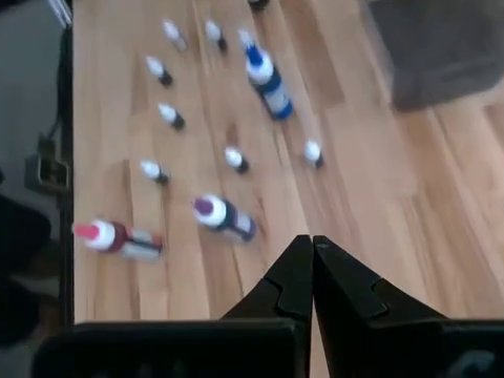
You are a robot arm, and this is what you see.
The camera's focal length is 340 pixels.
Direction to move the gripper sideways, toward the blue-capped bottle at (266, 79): left.
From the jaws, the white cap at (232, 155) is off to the left as seen in the photo.
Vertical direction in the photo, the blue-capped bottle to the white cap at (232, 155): down.
